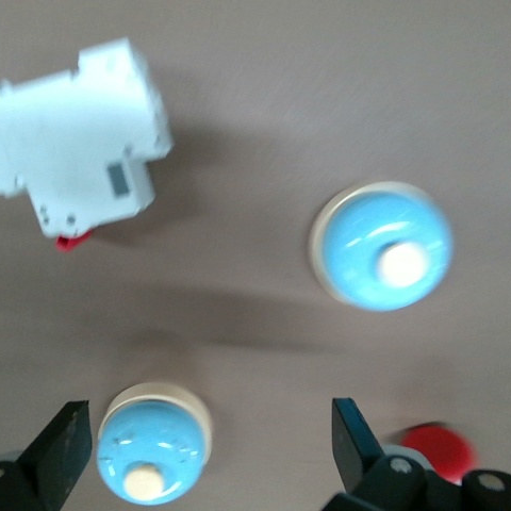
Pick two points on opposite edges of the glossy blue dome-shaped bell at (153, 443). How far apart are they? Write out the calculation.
Actual span ≈ 6.0 cm
Opposite edges: (99, 441), (210, 447)
Span in pixels = √((210 - 99)² + (447 - 441)²) = 111 px
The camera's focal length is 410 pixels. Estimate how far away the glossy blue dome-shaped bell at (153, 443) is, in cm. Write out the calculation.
Depth = focal length × actual span / span in pixels = 410 × 6.0 / 111 = 22.2 cm
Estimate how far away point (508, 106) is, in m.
0.20
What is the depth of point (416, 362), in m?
0.23
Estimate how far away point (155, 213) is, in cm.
21.2
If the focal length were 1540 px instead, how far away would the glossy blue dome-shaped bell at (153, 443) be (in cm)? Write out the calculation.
Depth = focal length × actual span / span in pixels = 1540 × 6.0 / 111 = 83.2 cm
